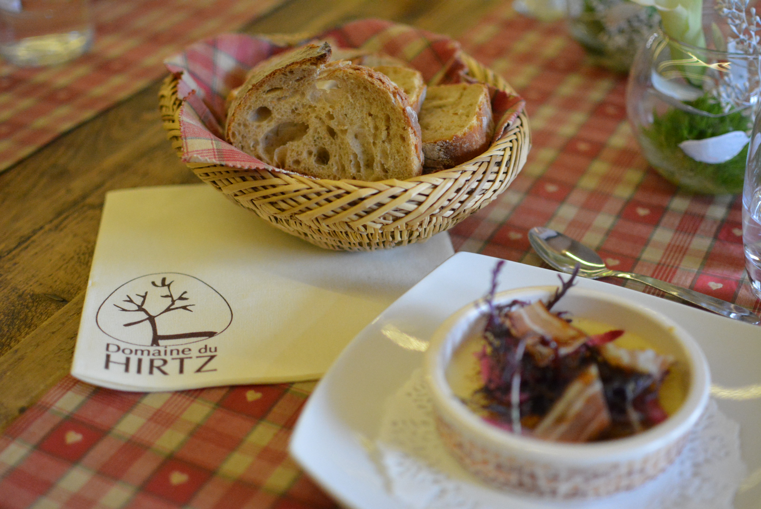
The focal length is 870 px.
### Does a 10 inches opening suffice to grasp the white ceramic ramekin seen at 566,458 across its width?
yes

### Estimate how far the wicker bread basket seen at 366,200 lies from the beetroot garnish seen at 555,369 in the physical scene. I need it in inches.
I'd say 5.5 inches.

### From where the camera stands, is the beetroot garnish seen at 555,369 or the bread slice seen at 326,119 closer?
the beetroot garnish

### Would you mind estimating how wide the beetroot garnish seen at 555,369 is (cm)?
Looks like 7.9 centimeters.

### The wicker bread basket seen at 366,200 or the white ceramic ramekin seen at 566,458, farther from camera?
It's the wicker bread basket.

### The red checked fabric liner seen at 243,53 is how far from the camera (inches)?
The depth is 25.3 inches.

